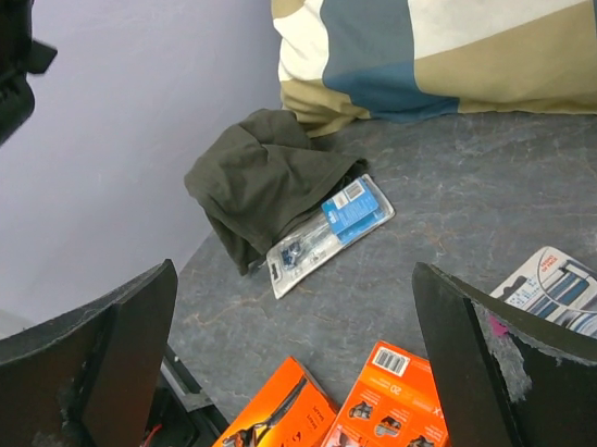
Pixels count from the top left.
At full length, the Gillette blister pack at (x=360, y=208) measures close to 0.20 m.
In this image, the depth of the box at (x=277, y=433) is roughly 0.41 m.
